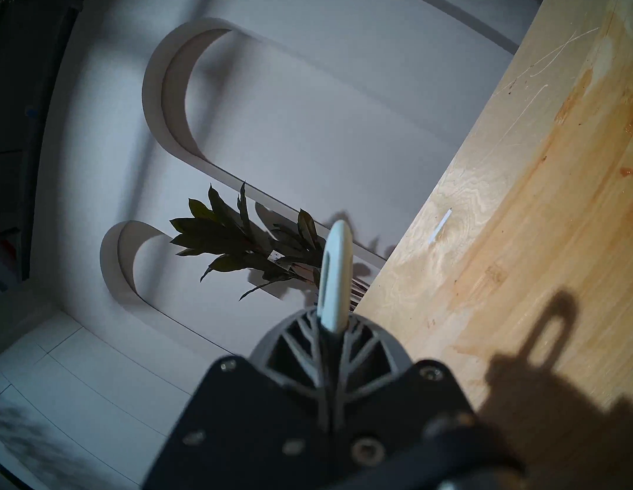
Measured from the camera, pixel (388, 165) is 62.8 inches away.
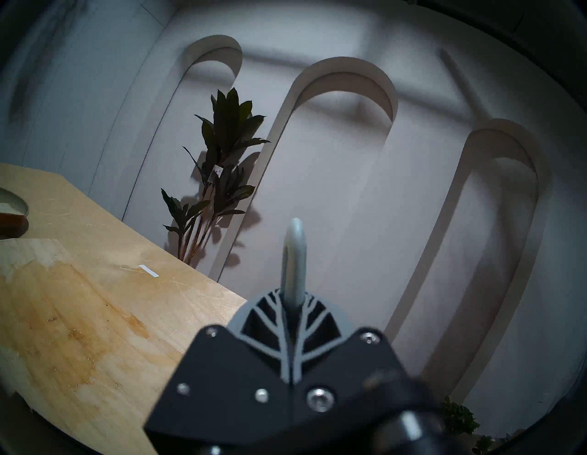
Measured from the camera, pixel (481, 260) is 56.1 inches away.
